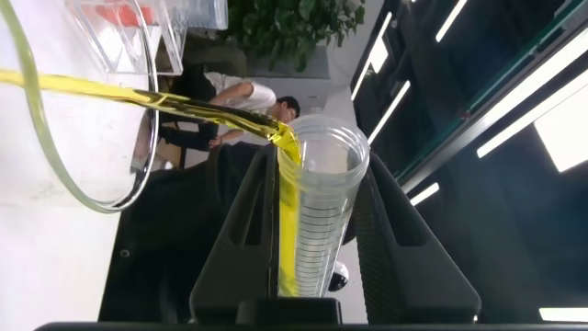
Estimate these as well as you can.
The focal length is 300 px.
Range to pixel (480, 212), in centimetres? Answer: 358.4 cm
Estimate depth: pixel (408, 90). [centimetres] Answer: 464.5 cm
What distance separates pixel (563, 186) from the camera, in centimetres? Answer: 277.3 cm
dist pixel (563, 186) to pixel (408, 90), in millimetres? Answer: 2441 mm
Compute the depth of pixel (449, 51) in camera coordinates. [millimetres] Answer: 3944 mm
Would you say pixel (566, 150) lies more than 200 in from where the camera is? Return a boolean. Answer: False
